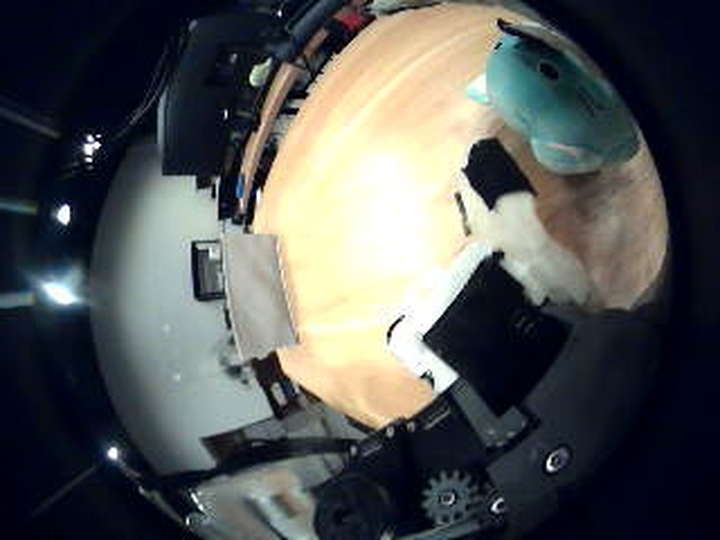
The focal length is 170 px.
- Report the depth value at pixel (268, 363).
A. 2.060 meters
B. 0.787 meters
C. 1.273 meters
- A
- Would pixel (262, 329) be more than 0.83 meters from the camera in this shot?
A. No
B. Yes
- A
- Give me the range from the camera to pixel (385, 349).
A. 0.661 meters
B. 0.369 meters
C. 0.206 meters
D. 1.186 meters
- C
- Can you tell me whether pixel (372, 271) or pixel (284, 181) is closer to the camera?
A. pixel (372, 271)
B. pixel (284, 181)
- A
- Would you say pixel (217, 365) or pixel (244, 194) is farther from the camera?
A. pixel (217, 365)
B. pixel (244, 194)
- A
